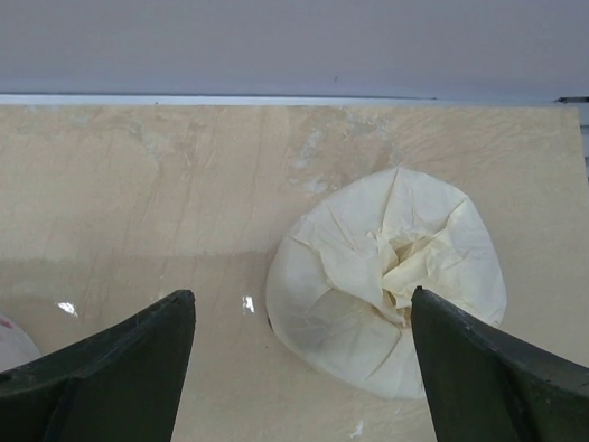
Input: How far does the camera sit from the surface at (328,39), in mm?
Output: The camera is 274 millimetres from the surface at (328,39).
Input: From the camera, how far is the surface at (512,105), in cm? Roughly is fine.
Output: Somewhere near 37 centimetres.
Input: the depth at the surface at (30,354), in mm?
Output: Looks like 268 millimetres.
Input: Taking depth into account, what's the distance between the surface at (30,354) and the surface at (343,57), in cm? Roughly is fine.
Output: They're about 27 centimetres apart.
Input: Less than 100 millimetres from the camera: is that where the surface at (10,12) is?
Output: no
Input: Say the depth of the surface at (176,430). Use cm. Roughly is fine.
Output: Its depth is about 29 centimetres.
